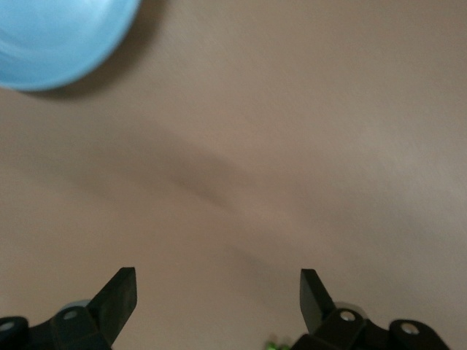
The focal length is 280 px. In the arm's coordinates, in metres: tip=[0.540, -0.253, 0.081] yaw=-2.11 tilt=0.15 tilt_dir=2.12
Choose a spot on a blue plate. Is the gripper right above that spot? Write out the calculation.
Blue plate: pixel (54, 40)
Where the gripper would land: (231, 226)
Offset right in the image ~ -0.130 m
Offset up in the image ~ 0.155 m
Image right, in the arm's axes = (cos(yaw), sin(yaw)) = (cos(-2.11), sin(-2.11)) = (-0.513, -0.858)
Image up, in the arm's axes = (-sin(yaw), cos(yaw)) = (0.858, -0.513)
Move = offset right * image right + offset up * image up = -0.130 * (-0.513, -0.858) + 0.155 * (0.858, -0.513) = (0.200, 0.032) m
Goal = tip + move = (0.540, -0.253) + (0.200, 0.032) = (0.740, -0.221) m
Length of the move = sqrt(0.200**2 + 0.032**2) = 0.203 m
Lined up (within 0.02 m)? 0.203 >= 0.02, so no
